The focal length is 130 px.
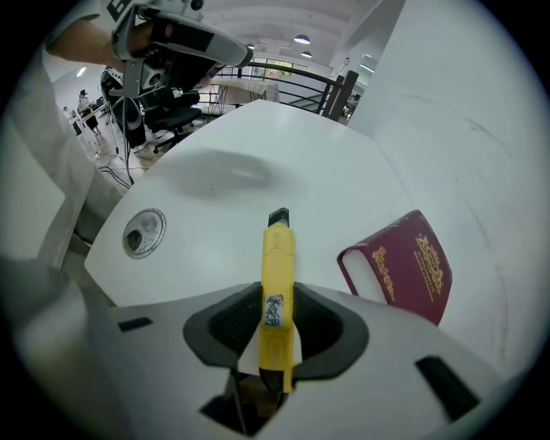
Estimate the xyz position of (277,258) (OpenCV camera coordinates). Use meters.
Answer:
(0.000, 0.034, 0.111)

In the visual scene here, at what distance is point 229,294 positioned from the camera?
0.269 ft

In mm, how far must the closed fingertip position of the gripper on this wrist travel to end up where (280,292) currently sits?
14

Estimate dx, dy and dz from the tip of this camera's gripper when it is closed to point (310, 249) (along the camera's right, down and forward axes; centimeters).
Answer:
(4.7, -1.7, 4.5)

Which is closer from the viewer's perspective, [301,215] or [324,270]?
[324,270]

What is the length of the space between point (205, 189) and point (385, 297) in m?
0.24

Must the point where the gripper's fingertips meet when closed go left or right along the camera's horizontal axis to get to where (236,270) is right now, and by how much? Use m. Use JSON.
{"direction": "left", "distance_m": 0.034}

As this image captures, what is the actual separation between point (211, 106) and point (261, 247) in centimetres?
291.4

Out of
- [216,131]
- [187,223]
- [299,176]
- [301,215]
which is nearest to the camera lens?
[187,223]

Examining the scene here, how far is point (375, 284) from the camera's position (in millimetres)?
101

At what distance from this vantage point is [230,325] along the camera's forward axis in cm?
6.2

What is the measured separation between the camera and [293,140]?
286mm

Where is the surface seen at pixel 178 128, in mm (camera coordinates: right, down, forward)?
(-1104, -1024, 1061)

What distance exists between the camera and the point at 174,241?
0.12m

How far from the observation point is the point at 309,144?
29.1cm

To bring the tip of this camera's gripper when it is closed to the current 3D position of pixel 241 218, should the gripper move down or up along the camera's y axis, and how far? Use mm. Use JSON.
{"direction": "up", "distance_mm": 54}

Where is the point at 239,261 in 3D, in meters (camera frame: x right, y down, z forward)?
(-0.039, 0.044, 0.129)

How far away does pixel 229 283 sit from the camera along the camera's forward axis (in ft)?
0.38

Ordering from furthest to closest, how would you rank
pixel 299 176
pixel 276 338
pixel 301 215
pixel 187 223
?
pixel 299 176
pixel 301 215
pixel 187 223
pixel 276 338

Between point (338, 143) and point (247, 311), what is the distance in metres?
0.44

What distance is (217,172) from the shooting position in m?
0.19

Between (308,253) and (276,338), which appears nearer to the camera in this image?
(276,338)

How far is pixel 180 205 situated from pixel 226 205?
0.06 metres

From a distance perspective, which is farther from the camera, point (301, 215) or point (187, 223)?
point (301, 215)

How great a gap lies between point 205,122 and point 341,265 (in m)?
2.84

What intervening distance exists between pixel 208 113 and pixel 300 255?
289.1cm

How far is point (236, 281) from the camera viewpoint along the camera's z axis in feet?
0.39
